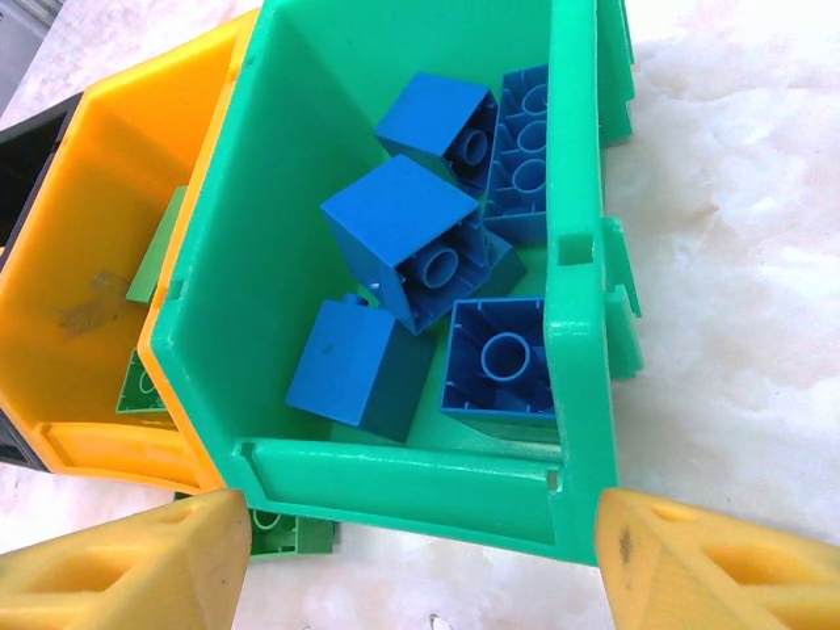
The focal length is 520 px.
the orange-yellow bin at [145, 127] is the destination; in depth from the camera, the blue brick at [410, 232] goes farther
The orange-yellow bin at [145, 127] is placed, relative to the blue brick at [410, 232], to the left in this shot.
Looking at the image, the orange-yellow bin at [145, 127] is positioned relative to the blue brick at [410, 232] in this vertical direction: up.
